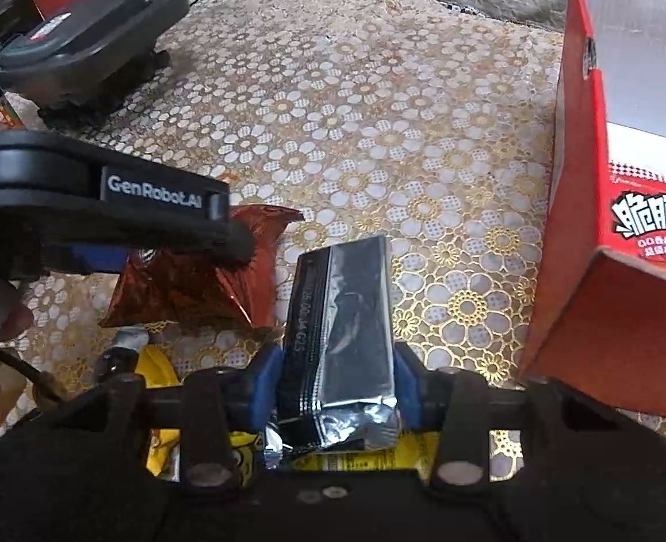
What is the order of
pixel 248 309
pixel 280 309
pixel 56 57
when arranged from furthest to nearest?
1. pixel 56 57
2. pixel 280 309
3. pixel 248 309

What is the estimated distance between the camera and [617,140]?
23.7 cm

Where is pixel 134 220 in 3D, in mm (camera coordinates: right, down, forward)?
(-56, -14, 112)

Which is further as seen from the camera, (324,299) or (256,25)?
(256,25)

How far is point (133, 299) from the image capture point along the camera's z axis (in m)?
0.20

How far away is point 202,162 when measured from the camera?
12.01 inches

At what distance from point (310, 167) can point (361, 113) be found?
0.06 meters

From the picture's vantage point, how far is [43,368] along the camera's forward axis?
9.15 inches

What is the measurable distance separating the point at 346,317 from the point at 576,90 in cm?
14.3

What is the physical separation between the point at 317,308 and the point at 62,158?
98mm

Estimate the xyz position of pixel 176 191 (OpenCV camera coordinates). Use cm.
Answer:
(-4.9, -2.4, 12.6)

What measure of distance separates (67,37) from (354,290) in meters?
0.37

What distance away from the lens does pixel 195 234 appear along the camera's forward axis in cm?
13.5

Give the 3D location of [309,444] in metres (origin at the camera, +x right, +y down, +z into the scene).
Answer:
(-0.007, 0.051, 0.120)

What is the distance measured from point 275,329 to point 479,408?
0.489 feet

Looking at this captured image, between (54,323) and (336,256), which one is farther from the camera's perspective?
(54,323)

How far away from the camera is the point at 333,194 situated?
0.857ft

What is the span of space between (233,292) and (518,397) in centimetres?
12.9

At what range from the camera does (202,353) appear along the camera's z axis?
0.22 meters

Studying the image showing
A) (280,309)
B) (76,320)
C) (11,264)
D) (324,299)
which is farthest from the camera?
(76,320)

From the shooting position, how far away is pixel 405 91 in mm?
305

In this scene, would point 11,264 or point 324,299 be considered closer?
point 11,264

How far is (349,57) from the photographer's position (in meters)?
0.35
